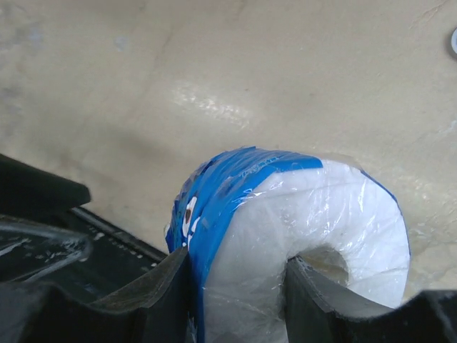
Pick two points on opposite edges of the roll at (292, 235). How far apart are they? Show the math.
True span ≈ 9.4 cm
Edges: (192, 266), (397, 203)
Span in the image = √((397 − 192)² + (266 − 203)²) = 214 px
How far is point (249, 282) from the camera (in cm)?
11.8
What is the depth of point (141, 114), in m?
0.325
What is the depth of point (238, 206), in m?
0.115
